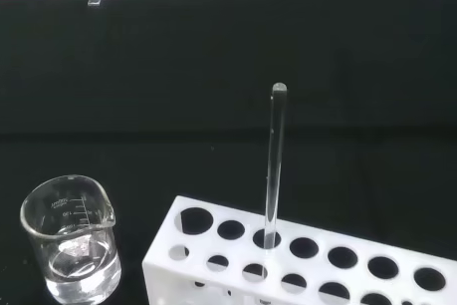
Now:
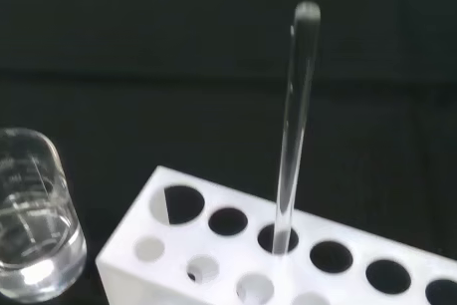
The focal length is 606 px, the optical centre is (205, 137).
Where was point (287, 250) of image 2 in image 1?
[274, 246]
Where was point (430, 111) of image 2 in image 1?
[370, 146]
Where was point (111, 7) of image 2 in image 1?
[114, 79]
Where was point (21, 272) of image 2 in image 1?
[79, 282]
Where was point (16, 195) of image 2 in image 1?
[66, 227]
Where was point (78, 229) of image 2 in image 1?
[116, 249]
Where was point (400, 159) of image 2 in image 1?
[350, 184]
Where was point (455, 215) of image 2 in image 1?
[392, 222]
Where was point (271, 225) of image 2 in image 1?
[261, 230]
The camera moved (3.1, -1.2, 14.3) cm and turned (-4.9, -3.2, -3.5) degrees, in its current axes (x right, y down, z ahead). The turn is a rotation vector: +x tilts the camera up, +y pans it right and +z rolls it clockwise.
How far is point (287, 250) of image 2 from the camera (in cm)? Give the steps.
In image 1: (274, 246)
Lens distortion: small
With the camera's turn undone = (274, 246) rotated by (4.9, 3.2, 3.5) degrees = (302, 199)
Shift in y = 199 - 250 = -51 px
Pixels from centre = 199 - 137 = 62 px
Depth = (focal length · move down - pixels from centre · move ahead) / shift = (606 · (-1.2) - 62 · 14.3) / (-51) = (-727.2 - 886.6) / (-51) = -1613.8 / (-51) = 31.6 cm
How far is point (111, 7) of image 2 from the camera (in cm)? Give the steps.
In image 1: (114, 79)
Lens distortion: small
With the camera's turn undone = (114, 79) rotated by (4.9, 3.2, 3.5) degrees = (153, 22)
Shift in x = 153 - 111 = 42 px
Pixels from centre = 153 - 205 = -52 px
Depth = (focal length · move right - pixels from centre · move ahead) / shift = (606 · 3.1 - (-52) · 14.3) / 42 = (1878.6 - (-743.6)) / 42 = 2622.2 / 42 = 62.4 cm
